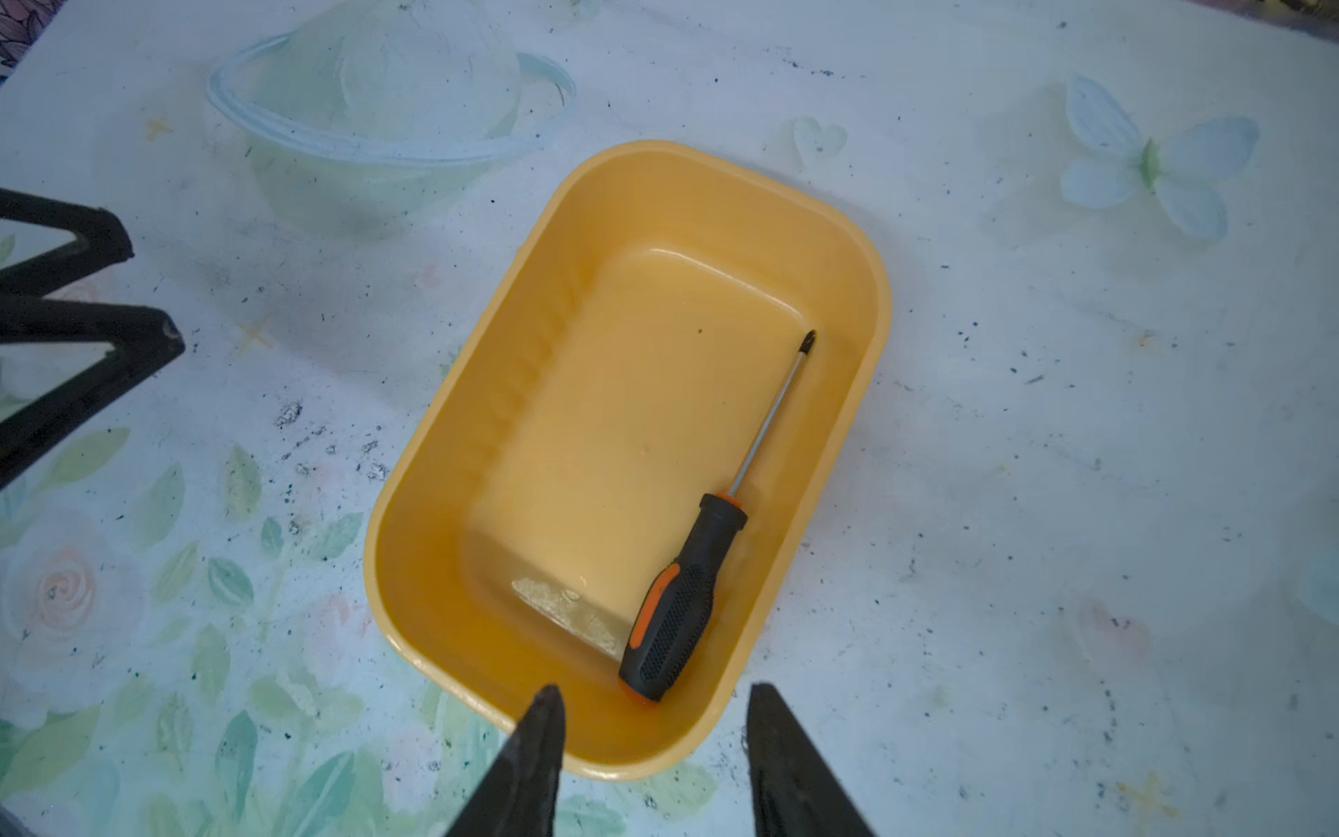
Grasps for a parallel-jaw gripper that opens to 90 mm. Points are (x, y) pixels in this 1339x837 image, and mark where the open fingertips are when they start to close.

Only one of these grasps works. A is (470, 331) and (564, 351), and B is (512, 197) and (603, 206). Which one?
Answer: A

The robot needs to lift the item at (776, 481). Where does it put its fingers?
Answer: [[660, 487], [821, 580]]

